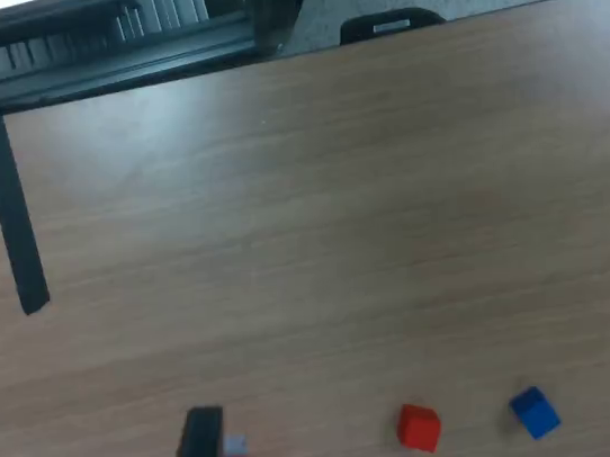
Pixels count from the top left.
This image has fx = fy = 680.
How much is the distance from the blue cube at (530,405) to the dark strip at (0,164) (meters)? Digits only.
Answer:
0.458
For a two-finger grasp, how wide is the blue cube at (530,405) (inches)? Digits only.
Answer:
1.0
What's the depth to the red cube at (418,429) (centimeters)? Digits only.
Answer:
54.3
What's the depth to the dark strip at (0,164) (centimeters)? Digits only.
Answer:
54.1
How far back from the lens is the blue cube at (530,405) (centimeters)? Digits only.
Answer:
55.1
